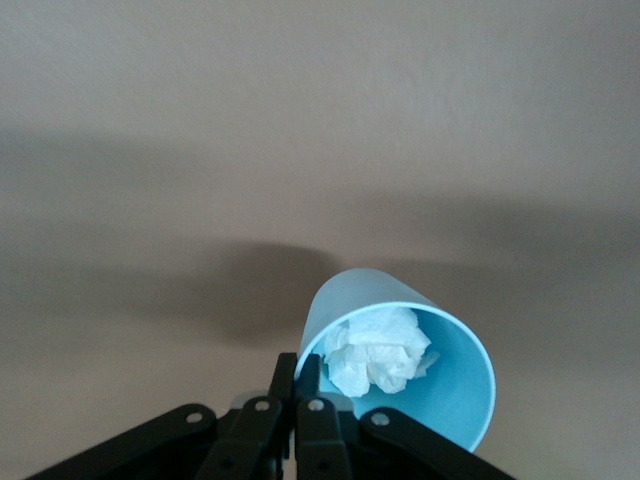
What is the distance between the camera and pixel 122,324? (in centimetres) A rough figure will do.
26 centimetres
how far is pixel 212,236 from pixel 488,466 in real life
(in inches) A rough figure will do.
8 inches
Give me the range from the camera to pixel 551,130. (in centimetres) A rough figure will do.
25 centimetres
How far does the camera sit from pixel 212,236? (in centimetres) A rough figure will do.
25 centimetres
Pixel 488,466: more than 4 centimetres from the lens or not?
yes
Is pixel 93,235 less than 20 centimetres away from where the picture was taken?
no
